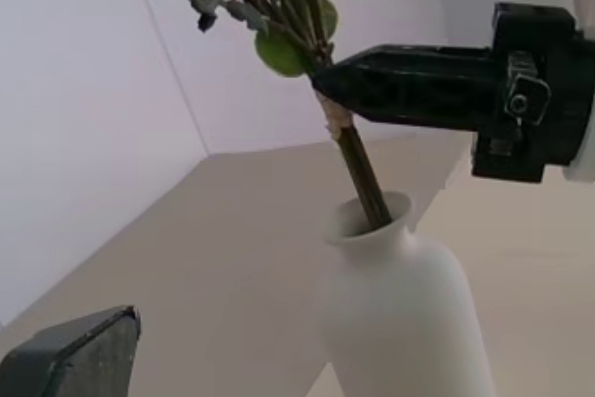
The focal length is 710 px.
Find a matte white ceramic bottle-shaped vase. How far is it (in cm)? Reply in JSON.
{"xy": [395, 302], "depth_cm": 32.4}
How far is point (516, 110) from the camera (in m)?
0.27
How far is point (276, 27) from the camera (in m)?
0.28
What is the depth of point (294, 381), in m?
0.48
